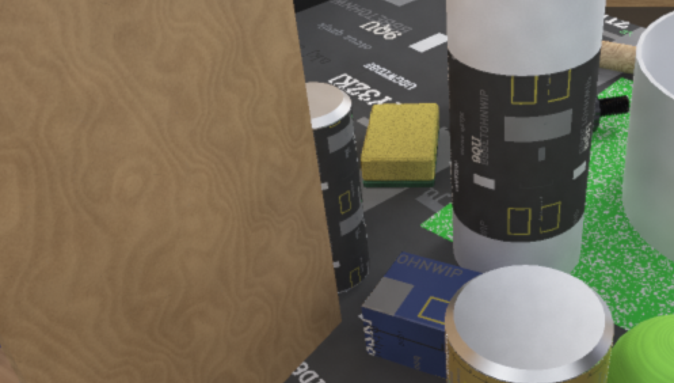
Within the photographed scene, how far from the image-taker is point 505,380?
32.1 centimetres

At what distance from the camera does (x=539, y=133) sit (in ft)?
1.47

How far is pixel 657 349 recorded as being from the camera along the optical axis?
14.52 inches

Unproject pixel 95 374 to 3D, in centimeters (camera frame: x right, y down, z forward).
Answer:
(-10.4, 7.9, 35.0)

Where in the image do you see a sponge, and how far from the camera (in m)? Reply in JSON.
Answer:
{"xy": [400, 146], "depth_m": 0.624}

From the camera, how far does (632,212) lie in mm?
552

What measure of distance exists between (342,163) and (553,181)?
4.96 inches

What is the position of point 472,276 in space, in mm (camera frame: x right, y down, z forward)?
(81, 51, 471)

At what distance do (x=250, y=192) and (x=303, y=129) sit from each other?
0.153ft

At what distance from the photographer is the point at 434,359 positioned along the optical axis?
455mm

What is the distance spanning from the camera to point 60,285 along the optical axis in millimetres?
322

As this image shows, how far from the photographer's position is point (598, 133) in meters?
0.66

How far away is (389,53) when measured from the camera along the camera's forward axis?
2.691ft
